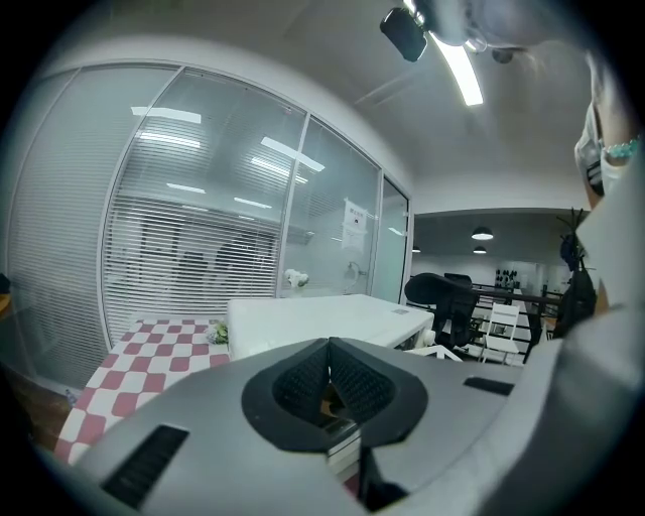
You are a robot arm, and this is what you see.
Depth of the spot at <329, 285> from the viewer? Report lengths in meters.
Measured from the camera, the spot at <329, 285> is 1.25 m away.
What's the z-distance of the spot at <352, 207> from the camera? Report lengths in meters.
Looking through the camera, the spot at <352, 207> is about 1.36 m away.
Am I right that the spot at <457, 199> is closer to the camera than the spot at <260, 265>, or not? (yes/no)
no
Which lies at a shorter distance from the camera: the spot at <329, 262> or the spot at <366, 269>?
Of the spot at <366, 269> and the spot at <329, 262>, the one nearer the lens is the spot at <329, 262>.
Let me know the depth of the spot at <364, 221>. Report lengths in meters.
The camera depth at the spot at <364, 221> is 1.48 m.
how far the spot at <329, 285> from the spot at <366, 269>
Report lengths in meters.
The actual distance between the spot at <329, 285> and the spot at <366, 269> is close to 0.52 m.
